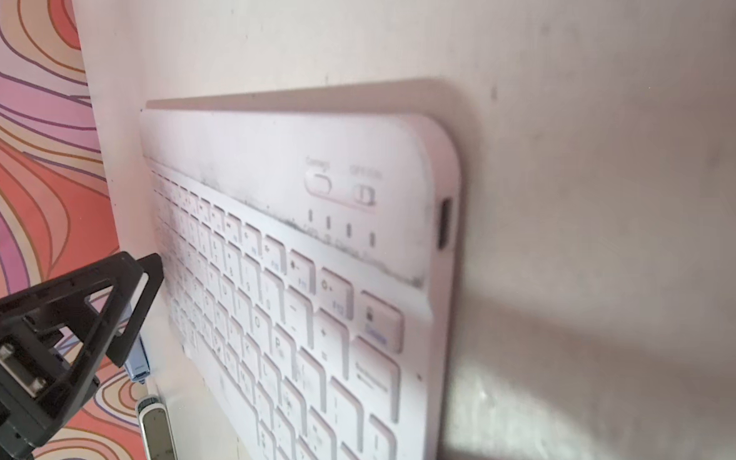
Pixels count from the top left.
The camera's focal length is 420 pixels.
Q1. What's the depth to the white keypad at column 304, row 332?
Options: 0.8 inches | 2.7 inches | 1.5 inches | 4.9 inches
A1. 4.9 inches

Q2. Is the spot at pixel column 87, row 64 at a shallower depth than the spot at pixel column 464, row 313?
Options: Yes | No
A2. No

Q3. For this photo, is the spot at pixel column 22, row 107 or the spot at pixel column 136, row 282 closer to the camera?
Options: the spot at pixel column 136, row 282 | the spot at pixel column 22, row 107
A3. the spot at pixel column 136, row 282

